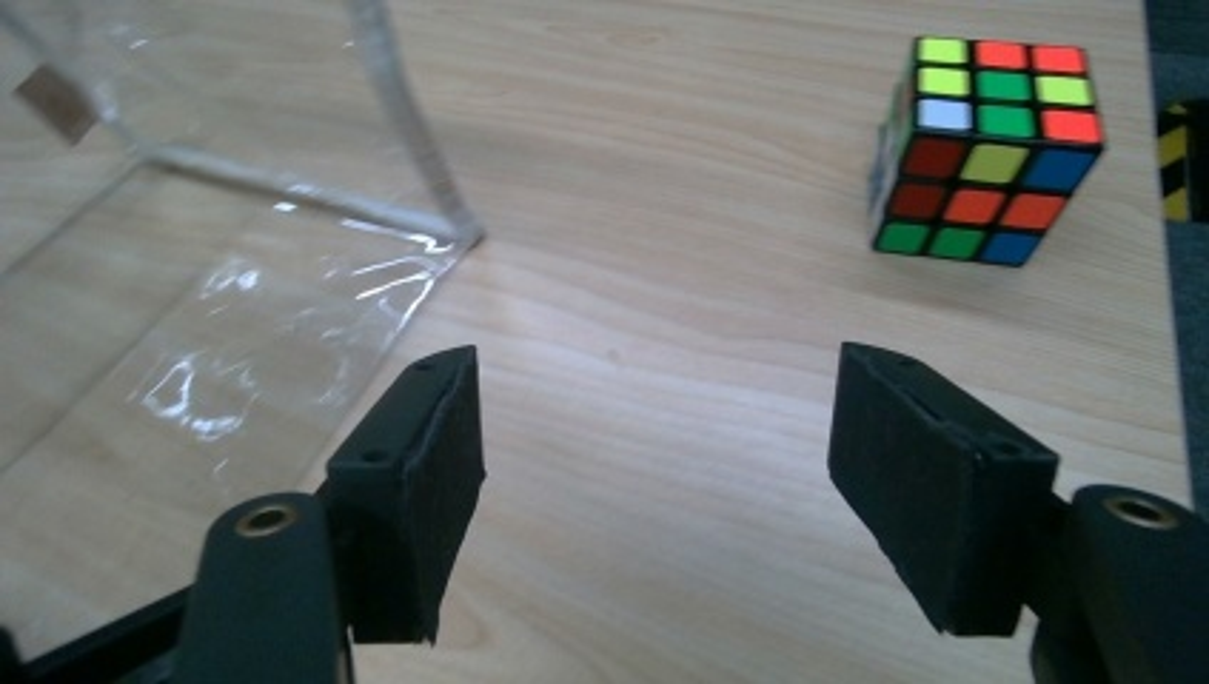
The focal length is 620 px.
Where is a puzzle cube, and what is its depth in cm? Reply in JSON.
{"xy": [993, 132], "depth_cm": 19.4}
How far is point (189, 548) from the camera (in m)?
0.201
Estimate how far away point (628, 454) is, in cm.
20.7
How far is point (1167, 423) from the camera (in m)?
0.198
